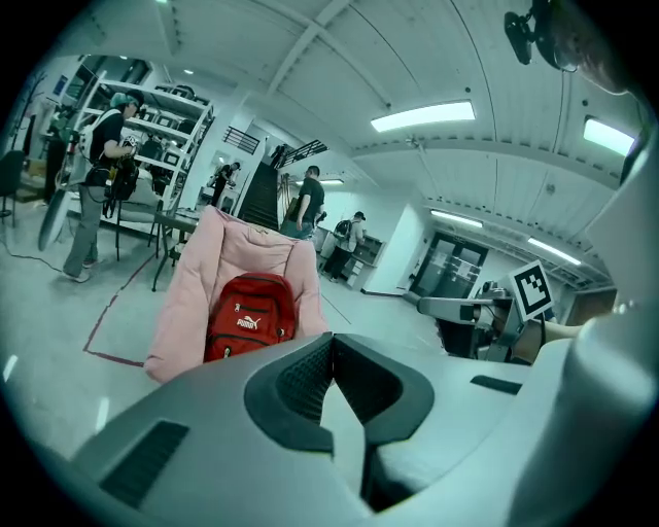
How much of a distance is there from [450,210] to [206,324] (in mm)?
5117

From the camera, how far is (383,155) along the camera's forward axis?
2.85 metres

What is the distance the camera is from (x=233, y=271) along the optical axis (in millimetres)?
766

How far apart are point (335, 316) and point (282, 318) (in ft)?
6.37

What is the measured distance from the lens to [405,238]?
4.32 meters

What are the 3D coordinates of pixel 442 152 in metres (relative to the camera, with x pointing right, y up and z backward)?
(1.824, 1.824, -1.953)

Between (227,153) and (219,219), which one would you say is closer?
(219,219)

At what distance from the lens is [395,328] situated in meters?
2.93

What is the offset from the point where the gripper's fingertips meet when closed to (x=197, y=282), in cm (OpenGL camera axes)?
(-58.1, -3.3, -42.6)

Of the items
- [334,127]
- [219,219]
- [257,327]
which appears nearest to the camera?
[257,327]

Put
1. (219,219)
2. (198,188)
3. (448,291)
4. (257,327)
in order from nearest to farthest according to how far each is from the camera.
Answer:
(257,327) < (219,219) < (198,188) < (448,291)

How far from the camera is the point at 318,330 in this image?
0.69 meters

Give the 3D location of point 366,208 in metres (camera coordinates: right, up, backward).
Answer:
(1.033, 1.661, -4.595)

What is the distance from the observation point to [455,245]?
16.681ft

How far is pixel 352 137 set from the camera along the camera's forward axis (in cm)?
291.2

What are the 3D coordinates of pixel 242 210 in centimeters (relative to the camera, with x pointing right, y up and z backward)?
(-304.6, 175.7, -470.8)

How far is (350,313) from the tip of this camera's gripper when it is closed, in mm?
2898

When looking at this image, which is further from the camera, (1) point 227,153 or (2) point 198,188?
(1) point 227,153

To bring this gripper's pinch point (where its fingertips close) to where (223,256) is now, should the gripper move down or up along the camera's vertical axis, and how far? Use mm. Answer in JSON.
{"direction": "up", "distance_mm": 83}

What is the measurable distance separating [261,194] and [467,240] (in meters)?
8.25

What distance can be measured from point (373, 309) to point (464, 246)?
4602 mm

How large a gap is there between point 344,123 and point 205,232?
3376mm

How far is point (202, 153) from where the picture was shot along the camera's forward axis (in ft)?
5.98

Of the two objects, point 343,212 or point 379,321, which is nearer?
point 379,321

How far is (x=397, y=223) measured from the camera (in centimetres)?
382.7

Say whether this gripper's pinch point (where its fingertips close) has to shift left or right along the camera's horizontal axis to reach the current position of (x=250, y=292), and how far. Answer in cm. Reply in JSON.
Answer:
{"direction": "left", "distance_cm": 40.1}

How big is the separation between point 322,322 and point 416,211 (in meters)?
4.60
